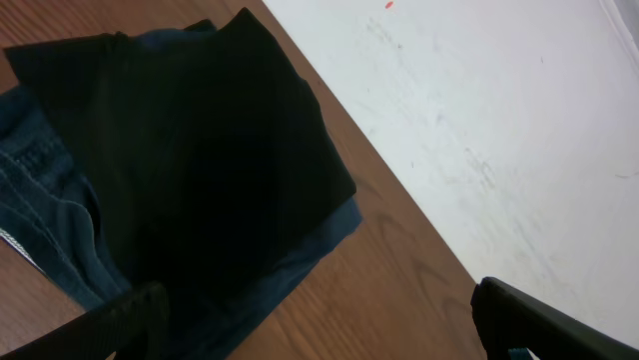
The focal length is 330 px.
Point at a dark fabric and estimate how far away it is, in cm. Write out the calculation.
Location: (185, 116)
Edges: (101, 210), (313, 97)
Span in pixels = √((313 - 101)² + (210 - 97)²) = 240 px
Actual span ≈ 18.9 cm
Depth = focal length × actual span / span in pixels = 330 × 18.9 / 240 = 26.0 cm
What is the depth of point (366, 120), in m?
0.576
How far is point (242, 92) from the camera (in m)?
0.263
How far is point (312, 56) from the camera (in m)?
0.557
